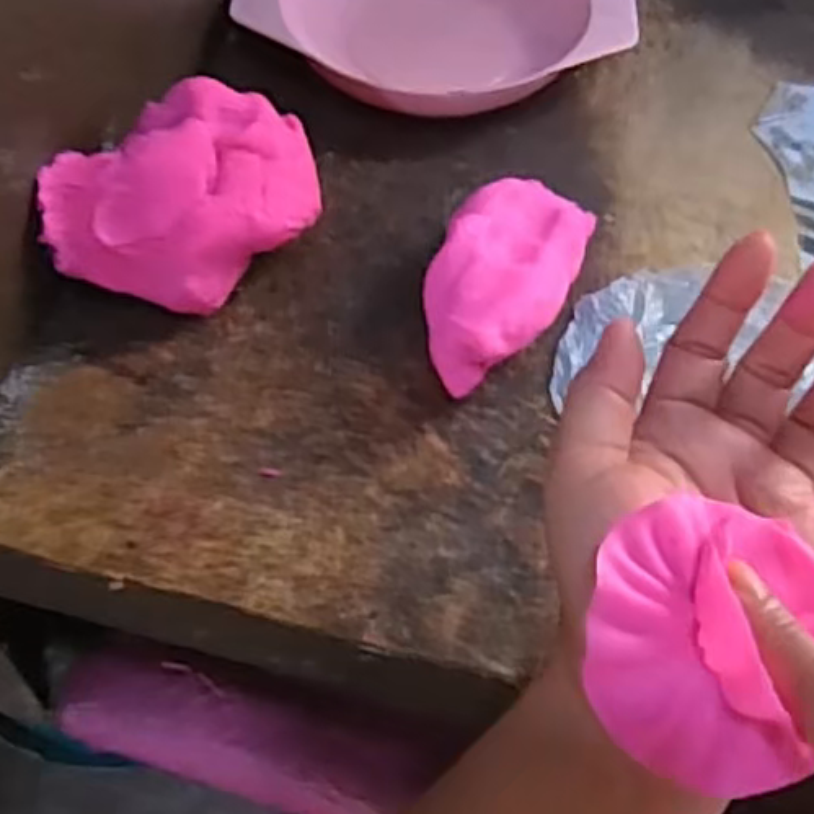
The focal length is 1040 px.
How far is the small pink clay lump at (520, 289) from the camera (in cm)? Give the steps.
Opposite edges: (545, 185), (447, 393)
Real size ≈ 9.2 cm
Size in the image = sqrt((545 - 447)^2 + (393 - 185)^2) = 230 px
Distance = focal length * real size / size in the image = 1040 * 9.2 / 230 = 41.6 cm
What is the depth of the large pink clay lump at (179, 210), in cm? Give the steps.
Opposite edges: (58, 272), (303, 124)
Real size ≈ 11.2 cm
Size in the image = sqrt((303 - 58)^2 + (272 - 124)^2) = 286 px
Distance = focal length * real size / size in the image = 1040 * 11.2 / 286 = 40.7 cm
